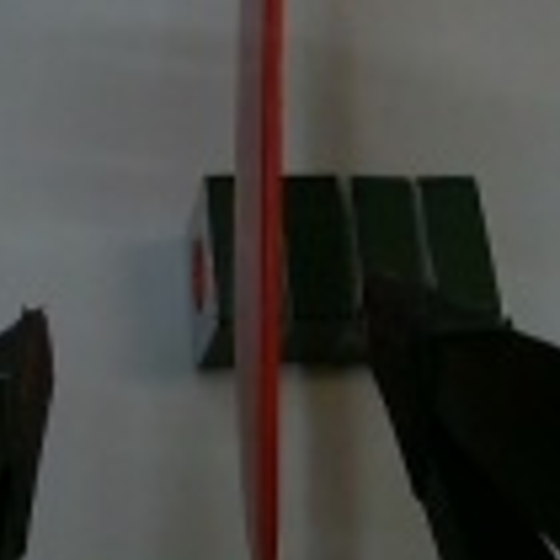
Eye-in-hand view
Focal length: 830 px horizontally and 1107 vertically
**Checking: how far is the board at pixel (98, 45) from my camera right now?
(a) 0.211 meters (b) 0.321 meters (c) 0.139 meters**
b

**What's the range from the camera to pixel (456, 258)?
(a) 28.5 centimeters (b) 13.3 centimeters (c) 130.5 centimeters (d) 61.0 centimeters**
a

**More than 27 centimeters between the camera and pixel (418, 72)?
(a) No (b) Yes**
b

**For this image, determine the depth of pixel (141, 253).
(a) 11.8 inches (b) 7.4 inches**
a

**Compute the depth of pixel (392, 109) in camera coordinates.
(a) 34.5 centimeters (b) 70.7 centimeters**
a

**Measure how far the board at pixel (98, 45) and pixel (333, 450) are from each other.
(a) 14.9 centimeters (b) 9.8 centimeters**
a

